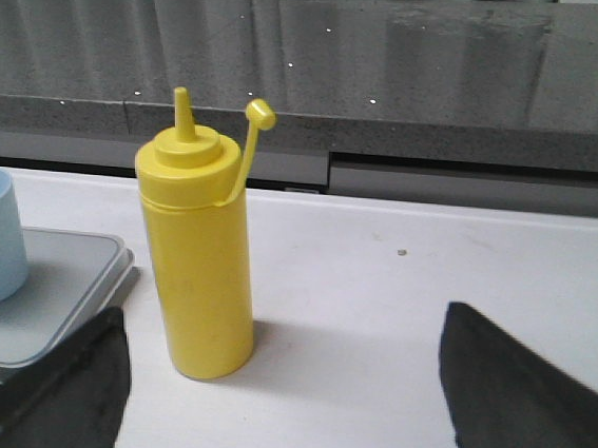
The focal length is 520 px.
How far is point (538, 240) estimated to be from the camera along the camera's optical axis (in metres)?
0.502

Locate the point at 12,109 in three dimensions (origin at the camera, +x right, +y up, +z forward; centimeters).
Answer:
(-32.9, 13.2, 58.6)

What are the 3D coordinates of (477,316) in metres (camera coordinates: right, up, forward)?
(0.039, -0.020, 0.116)

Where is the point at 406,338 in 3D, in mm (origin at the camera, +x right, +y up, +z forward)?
(81, -87, 401)

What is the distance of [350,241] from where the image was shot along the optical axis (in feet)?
1.651

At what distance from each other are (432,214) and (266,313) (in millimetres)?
219

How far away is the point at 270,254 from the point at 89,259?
0.159 meters

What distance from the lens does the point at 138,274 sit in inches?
18.14

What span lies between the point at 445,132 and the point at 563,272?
6.38 inches

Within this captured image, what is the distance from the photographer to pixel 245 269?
1.103 ft

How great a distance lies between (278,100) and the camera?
55.8cm

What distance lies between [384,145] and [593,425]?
464mm

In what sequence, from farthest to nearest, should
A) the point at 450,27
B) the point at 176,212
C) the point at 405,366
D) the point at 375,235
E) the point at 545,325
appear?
the point at 450,27
the point at 375,235
the point at 545,325
the point at 405,366
the point at 176,212

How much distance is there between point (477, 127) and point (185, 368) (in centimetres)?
33.9

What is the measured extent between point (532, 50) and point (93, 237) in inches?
23.90

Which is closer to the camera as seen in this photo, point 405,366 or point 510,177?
point 405,366

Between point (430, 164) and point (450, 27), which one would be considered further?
point (450, 27)

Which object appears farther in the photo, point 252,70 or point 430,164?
point 252,70

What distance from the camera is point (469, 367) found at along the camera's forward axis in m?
0.106

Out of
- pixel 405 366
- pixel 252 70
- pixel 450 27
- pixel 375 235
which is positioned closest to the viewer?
pixel 405 366

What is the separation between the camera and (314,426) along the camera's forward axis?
1.112 feet

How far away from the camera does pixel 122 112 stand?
562 millimetres

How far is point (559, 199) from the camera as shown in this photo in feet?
1.770
